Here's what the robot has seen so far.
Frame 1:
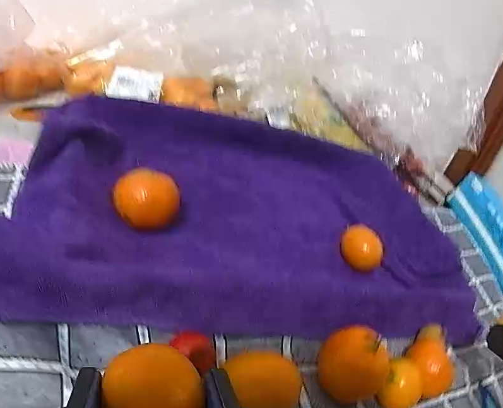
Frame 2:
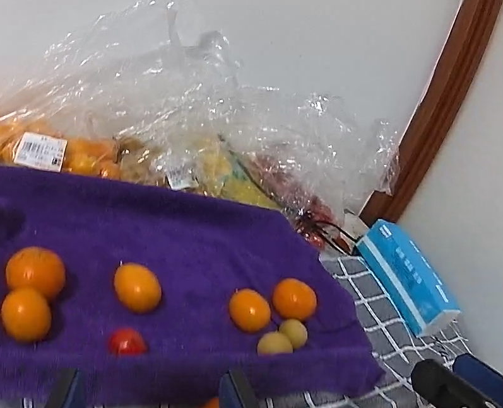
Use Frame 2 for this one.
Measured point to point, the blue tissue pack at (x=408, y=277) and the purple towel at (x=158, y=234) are 31 centimetres apart.
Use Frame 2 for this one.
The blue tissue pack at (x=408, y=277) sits 47 centimetres from the camera.
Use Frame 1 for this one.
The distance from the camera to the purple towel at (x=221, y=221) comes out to 28 centimetres.
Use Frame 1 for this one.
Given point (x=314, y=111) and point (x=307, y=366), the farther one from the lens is point (x=314, y=111).
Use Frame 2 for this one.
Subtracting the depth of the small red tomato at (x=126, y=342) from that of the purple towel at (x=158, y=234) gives 15 centimetres.
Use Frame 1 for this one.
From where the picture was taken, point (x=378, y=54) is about 41 centimetres away.
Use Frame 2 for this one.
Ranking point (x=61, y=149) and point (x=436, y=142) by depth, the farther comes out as point (x=436, y=142).
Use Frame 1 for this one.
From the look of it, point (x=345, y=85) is 45 centimetres from the camera.
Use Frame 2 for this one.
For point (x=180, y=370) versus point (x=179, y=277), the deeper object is point (x=179, y=277).
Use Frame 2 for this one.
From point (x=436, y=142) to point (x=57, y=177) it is 68 centimetres.
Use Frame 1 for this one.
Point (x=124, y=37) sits 38 centimetres from the camera.
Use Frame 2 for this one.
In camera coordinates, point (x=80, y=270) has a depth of 28 centimetres.
